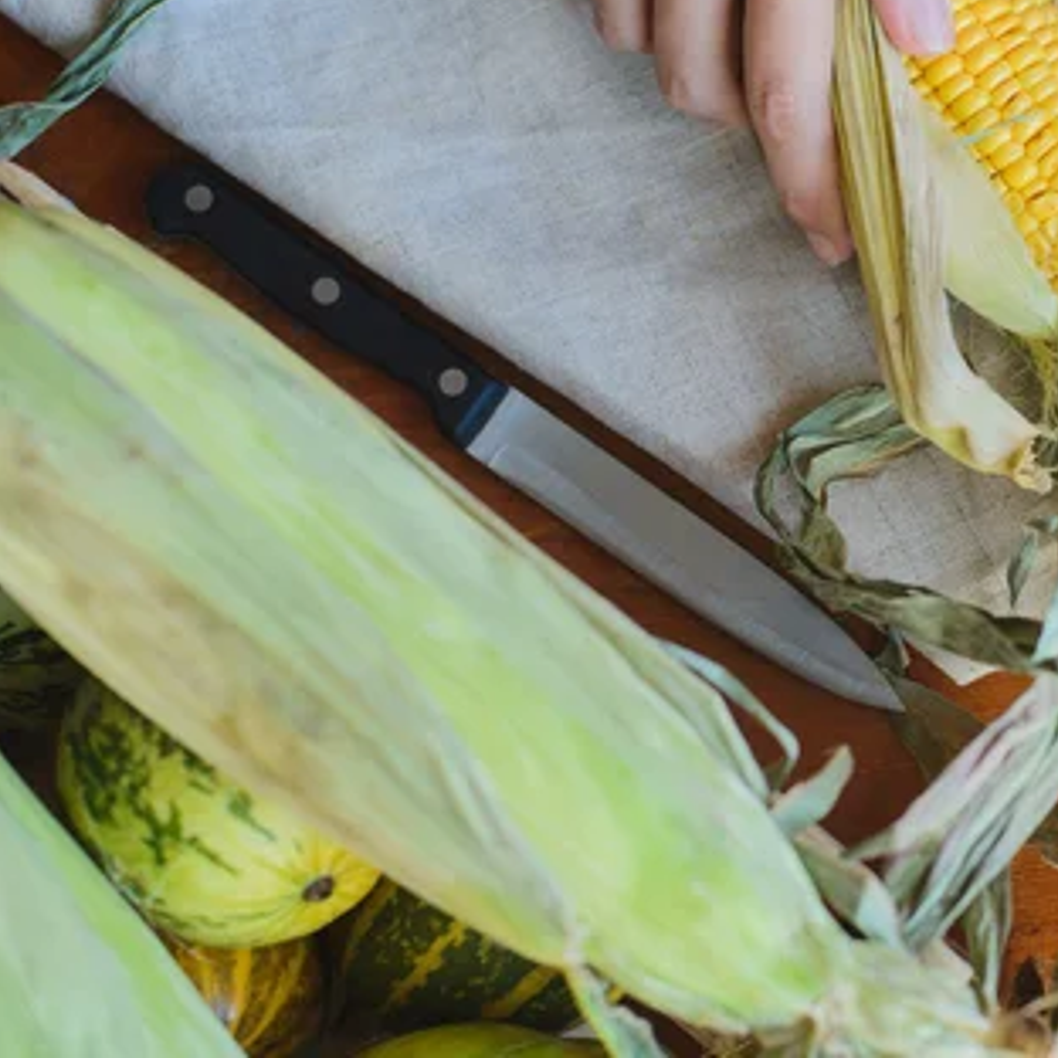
camera depth of the green striped gourd seen at (194, 835) ... 56.4 cm
camera depth of the corn cob seen at (1046, 174) ... 68.3 cm
camera depth of point (445, 517) ... 57.2 cm
camera depth of the knife ... 70.9 cm
camera depth of point (564, 184) ... 73.2 cm
camera depth of point (262, 615) ... 55.5 cm
